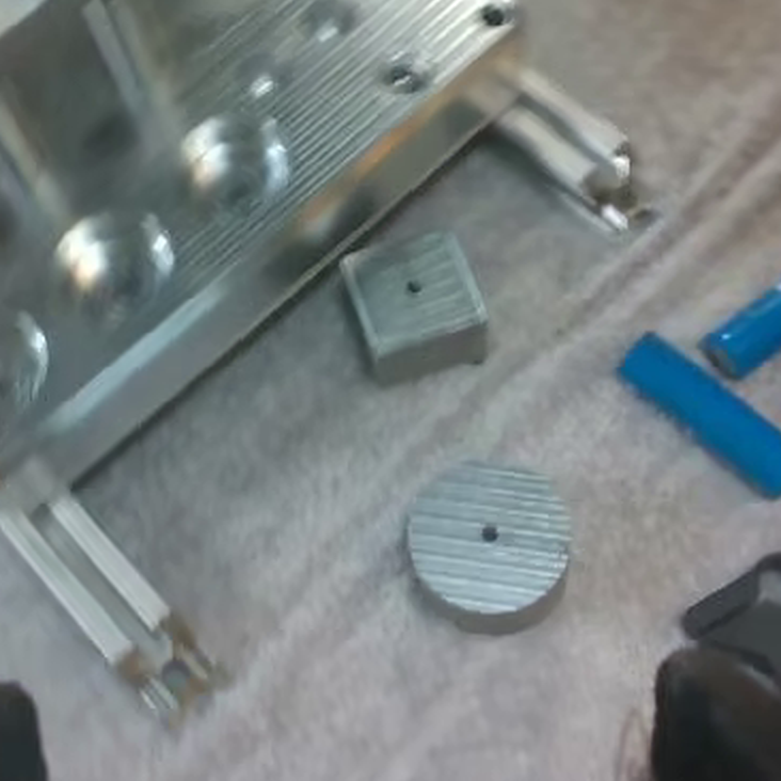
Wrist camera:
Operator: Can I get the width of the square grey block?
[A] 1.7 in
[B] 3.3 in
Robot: A
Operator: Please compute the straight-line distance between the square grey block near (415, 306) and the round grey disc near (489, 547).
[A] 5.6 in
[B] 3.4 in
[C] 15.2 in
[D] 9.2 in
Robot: B
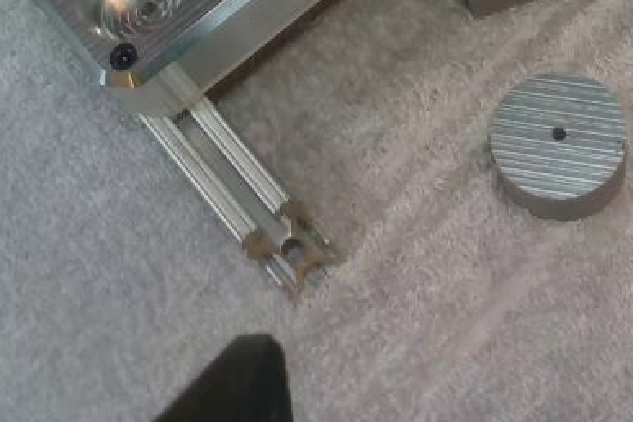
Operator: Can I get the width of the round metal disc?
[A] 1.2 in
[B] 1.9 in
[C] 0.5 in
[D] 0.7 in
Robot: B
